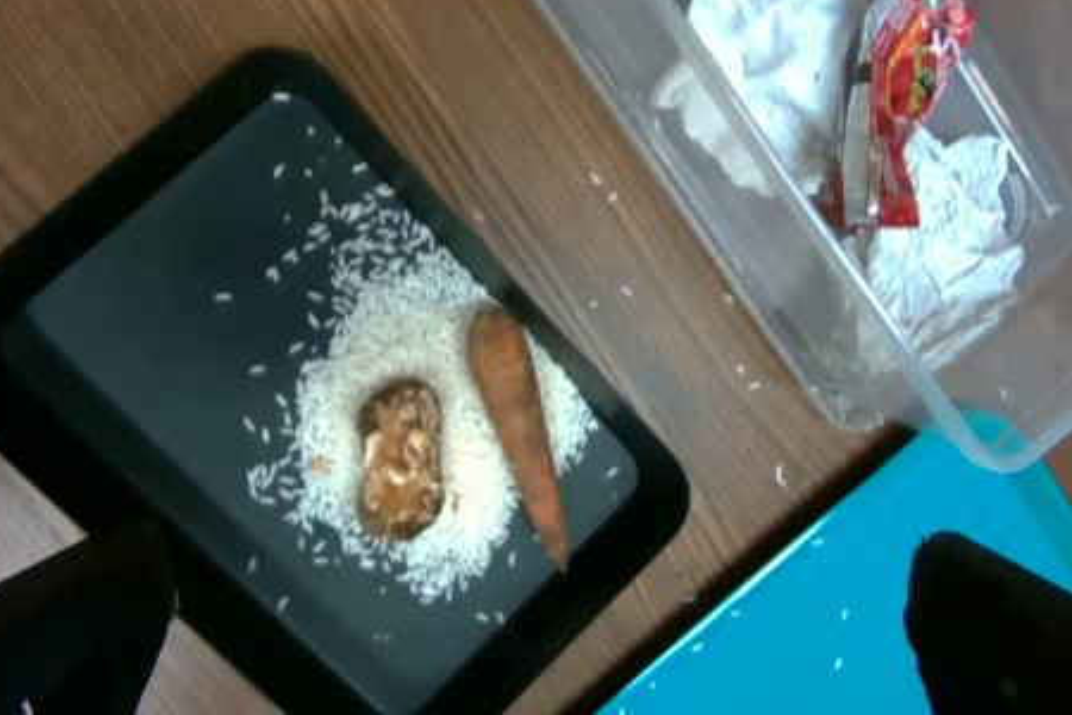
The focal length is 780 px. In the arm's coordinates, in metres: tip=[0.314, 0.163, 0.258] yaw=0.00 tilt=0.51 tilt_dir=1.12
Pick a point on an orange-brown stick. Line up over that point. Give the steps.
Orange-brown stick: at (501, 365)
Spot straight below the gripper: (402, 361)
Gap right in the image: about 0.040 m
Gap up in the image: about 0.000 m
Image right, in the arm's axes = (cos(yaw), sin(yaw)) = (cos(0.00), sin(0.00)) = (1.000, 0.000)
Image up, in the arm's axes = (-sin(yaw), cos(yaw)) = (0.000, 1.000)
Move = gap right * image right + gap up * image up = 0.040 * (1.000, 0.000) + 0.000 * (0.000, 1.000) = (0.040, 0.000) m
Target = tip + move = (0.314, 0.163) + (0.040, 0.000) = (0.354, 0.163) m
Distance to move = sqrt(0.040^2 + 0.000^2) = 0.040 m
Lined up before moving (within 0.02 m)? 0.040 >= 0.02, so no
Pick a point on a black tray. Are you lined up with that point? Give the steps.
Black tray: at (89, 356)
Spot straight below the gripper: (402, 361)
Gap right in the image: about -0.128 m
Gap up in the image: about 0.003 m
Image right, in the arm's axes = (cos(yaw), sin(yaw)) = (cos(0.00), sin(0.00)) = (1.000, 0.000)
Image up, in the arm's axes = (-sin(yaw), cos(yaw)) = (0.000, 1.000)
Move = gap right * image right + gap up * image up = -0.128 * (1.000, 0.000) + 0.003 * (0.000, 1.000) = (-0.128, 0.003) m
Target = tip + move = (0.314, 0.163) + (-0.128, 0.003) = (0.186, 0.166) m
Distance to move = sqrt((-0.128)^2 + 0.003^2) = 0.128 m
Lined up (within 0.02 m)? 0.128 >= 0.02, so no
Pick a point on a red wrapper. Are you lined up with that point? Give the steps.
Red wrapper: at (918, 20)
Spot straight below the gripper: (402, 361)
Gap right in the image: about 0.240 m
Gap up in the image: about 0.164 m
Image right, in the arm's axes = (cos(yaw), sin(yaw)) = (cos(0.00), sin(0.00)) = (1.000, 0.000)
Image up, in the arm's axes = (-sin(yaw), cos(yaw)) = (0.000, 1.000)
Move = gap right * image right + gap up * image up = 0.240 * (1.000, 0.000) + 0.164 * (0.000, 1.000) = (0.240, 0.164) m
Target = tip + move = (0.314, 0.163) + (0.240, 0.164) = (0.554, 0.327) m
Distance to move = sqrt(0.240^2 + 0.164^2) = 0.291 m
Lined up (within 0.02 m)? 0.291 >= 0.02, so no
